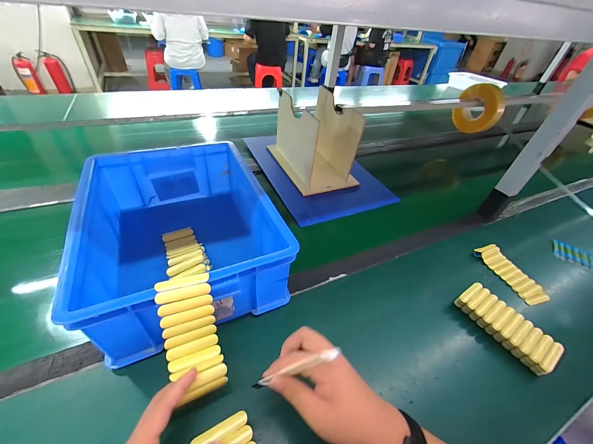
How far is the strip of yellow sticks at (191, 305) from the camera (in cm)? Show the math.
Endpoints: (174, 230), (200, 396)
True span ≈ 28.0 cm
Span in pixels = √((200 − 174)² + (396 − 230)²) = 168 px
Focal length ≈ 260 px
Depth = focal length × true span / span in pixels = 260 × 28.0 / 168 = 43.3 cm
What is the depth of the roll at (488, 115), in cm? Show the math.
Endpoints: (452, 109), (505, 108)
True span ≈ 21.2 cm
Span in pixels = √((505 − 452)² + (109 − 108)²) = 53 px
Depth = focal length × true span / span in pixels = 260 × 21.2 / 53 = 104.0 cm
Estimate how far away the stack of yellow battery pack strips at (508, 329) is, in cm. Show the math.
Endpoints: (461, 294), (557, 365)
True span ≈ 22.0 cm
Span in pixels = √((557 − 461)² + (365 − 294)²) = 119 px
Depth = focal length × true span / span in pixels = 260 × 22.0 / 119 = 48.1 cm
